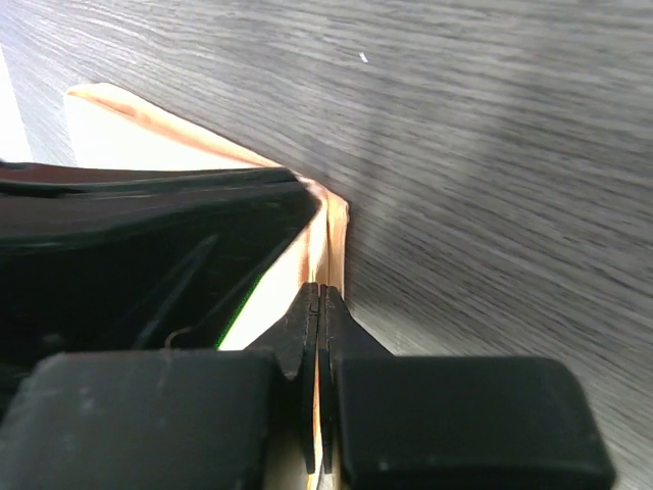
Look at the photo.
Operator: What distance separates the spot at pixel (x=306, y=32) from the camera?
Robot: 12.5 centimeters
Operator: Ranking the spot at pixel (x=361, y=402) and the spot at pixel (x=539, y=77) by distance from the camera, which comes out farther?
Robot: the spot at pixel (x=539, y=77)
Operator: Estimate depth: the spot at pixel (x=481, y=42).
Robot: 9.0 centimeters
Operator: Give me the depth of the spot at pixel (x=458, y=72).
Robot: 9.6 centimeters
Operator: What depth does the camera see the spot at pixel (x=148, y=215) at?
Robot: 9.4 centimeters
